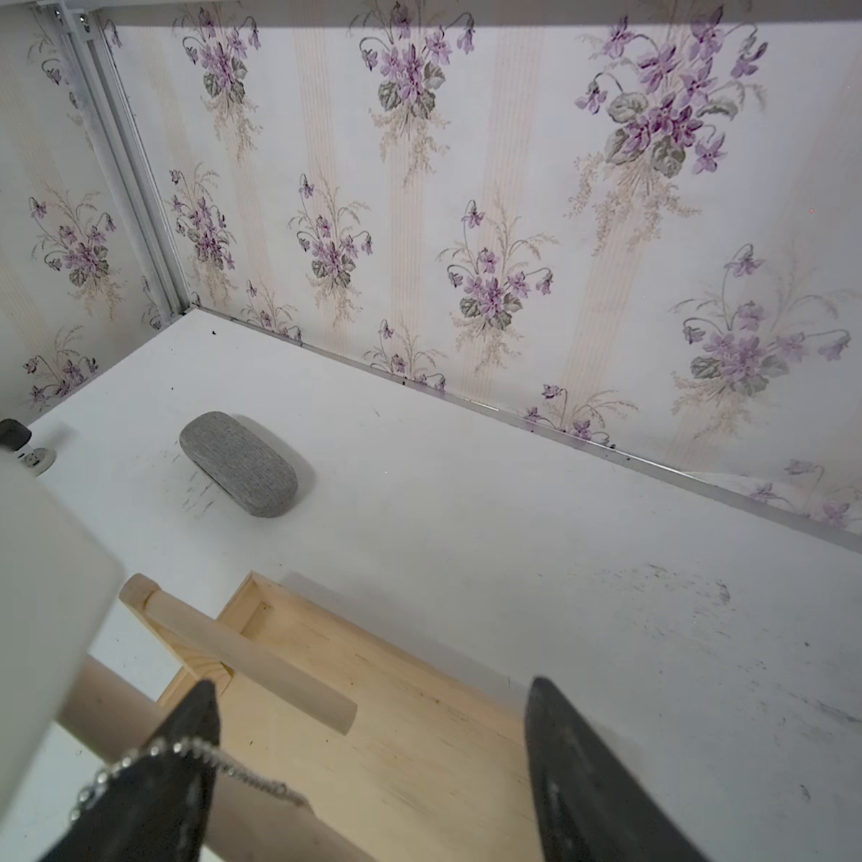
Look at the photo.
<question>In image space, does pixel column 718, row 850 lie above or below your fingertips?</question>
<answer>below</answer>
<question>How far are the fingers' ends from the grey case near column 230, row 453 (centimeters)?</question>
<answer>43.6</answer>
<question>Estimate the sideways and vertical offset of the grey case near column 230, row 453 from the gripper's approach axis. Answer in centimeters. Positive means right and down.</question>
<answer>[-14.1, 16.1]</answer>
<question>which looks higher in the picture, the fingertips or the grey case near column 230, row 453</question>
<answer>the grey case near column 230, row 453</answer>
